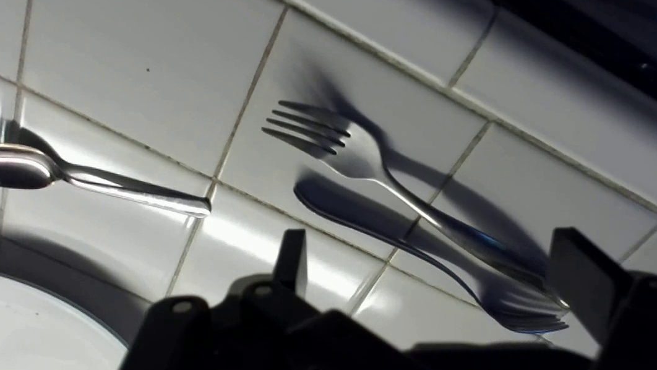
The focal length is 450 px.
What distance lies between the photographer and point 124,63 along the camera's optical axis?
23.4 cm

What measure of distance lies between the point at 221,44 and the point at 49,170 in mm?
129

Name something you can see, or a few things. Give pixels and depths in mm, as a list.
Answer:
- white plate (21, 334): 324 mm

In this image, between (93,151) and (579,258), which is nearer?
(579,258)

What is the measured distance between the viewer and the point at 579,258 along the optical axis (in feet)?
0.449

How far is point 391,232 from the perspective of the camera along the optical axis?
25.7cm

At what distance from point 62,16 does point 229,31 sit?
0.085m

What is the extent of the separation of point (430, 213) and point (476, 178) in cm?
3.0

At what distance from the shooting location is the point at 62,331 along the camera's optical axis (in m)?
0.316

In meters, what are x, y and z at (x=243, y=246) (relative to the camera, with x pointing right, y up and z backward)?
(-0.051, -0.037, -0.277)

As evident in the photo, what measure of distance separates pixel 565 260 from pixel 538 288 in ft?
0.414

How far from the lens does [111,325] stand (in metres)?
0.326

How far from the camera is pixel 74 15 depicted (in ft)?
0.745

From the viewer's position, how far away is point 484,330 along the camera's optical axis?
0.281 metres

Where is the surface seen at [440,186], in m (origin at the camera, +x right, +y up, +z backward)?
(0.059, -0.001, -0.238)

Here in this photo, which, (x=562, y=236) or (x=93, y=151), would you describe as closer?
(x=562, y=236)

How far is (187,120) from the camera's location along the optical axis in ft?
0.796

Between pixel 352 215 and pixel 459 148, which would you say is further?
pixel 352 215
